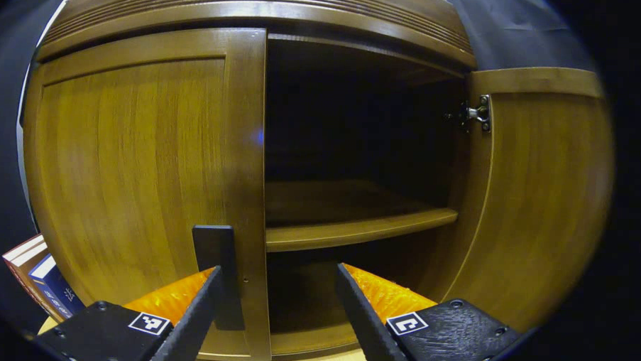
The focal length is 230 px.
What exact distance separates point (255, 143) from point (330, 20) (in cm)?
14.0

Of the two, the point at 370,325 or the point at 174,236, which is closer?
the point at 370,325

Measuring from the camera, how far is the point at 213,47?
130 millimetres

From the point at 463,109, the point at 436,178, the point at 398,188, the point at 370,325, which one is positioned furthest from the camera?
the point at 398,188

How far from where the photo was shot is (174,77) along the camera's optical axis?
127mm

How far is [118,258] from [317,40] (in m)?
0.304

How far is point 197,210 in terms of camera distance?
6.57 inches

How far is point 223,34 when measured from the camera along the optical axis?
12.9cm

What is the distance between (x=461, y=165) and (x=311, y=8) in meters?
0.264

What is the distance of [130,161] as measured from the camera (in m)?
0.134

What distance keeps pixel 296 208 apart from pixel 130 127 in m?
0.221

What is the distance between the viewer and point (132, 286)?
16.0 cm

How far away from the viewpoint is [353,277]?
0.128 meters

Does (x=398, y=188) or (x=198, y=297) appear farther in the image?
(x=398, y=188)

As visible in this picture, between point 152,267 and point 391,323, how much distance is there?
21.7 centimetres

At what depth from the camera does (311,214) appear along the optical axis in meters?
0.269

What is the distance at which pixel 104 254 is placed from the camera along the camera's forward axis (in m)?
0.140

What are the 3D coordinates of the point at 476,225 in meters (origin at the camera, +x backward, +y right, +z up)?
(-0.238, 0.205, -0.067)

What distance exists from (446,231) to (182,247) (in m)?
0.328

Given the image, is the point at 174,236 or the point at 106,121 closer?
the point at 106,121

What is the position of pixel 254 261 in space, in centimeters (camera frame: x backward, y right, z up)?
(-19.1, -5.8, -8.6)

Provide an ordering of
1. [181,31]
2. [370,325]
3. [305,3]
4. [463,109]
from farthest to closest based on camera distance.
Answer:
[463,109] > [305,3] > [181,31] > [370,325]

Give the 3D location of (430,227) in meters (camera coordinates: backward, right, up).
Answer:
(-0.249, 0.135, -0.065)
